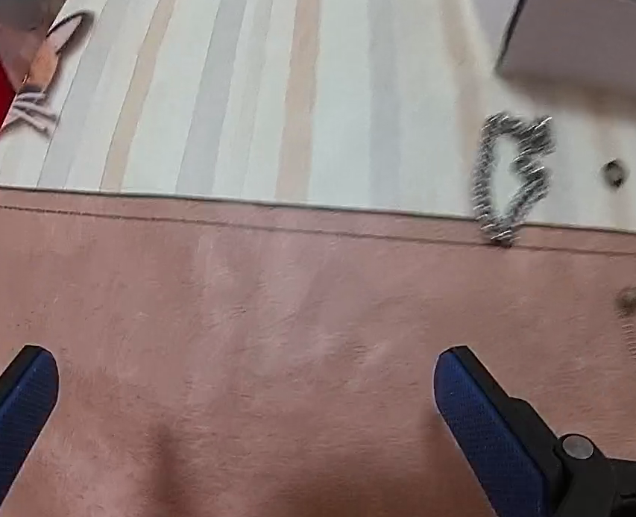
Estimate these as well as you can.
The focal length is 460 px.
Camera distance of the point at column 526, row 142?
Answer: I'd estimate 20.3cm.
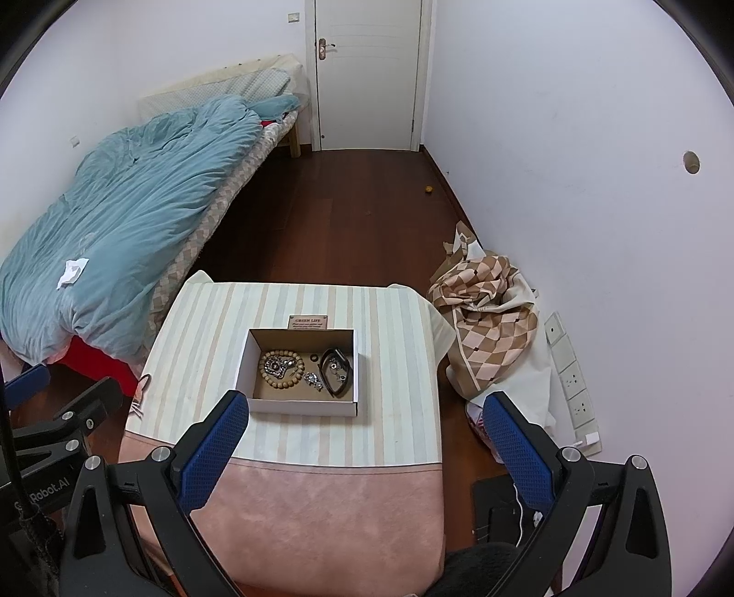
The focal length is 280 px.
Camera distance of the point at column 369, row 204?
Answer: I'd estimate 162.8cm.
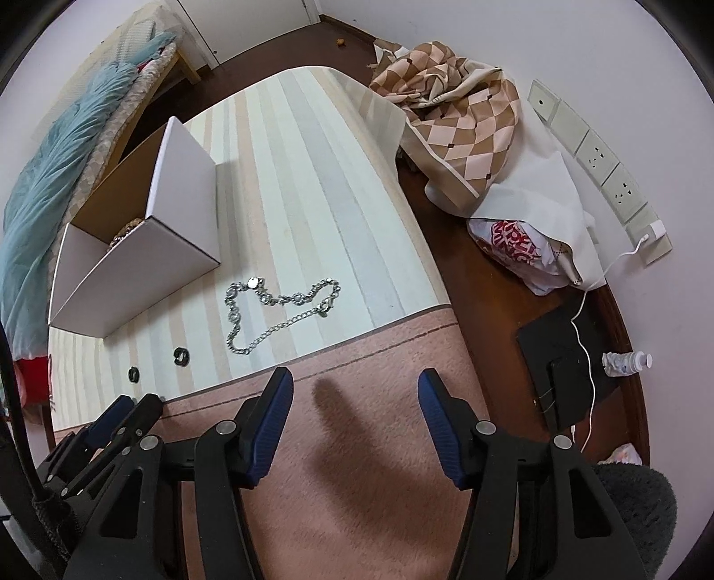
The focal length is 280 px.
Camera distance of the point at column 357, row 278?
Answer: I'd estimate 15.7cm.
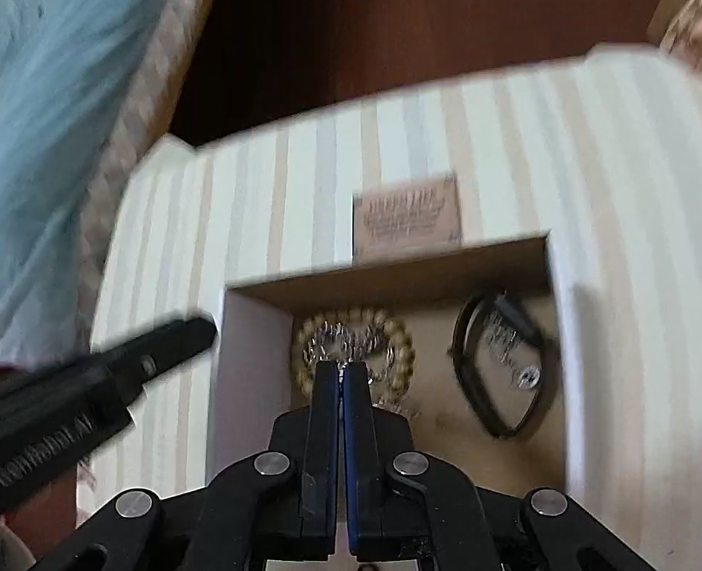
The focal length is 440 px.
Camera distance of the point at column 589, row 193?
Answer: I'd estimate 23.5cm.
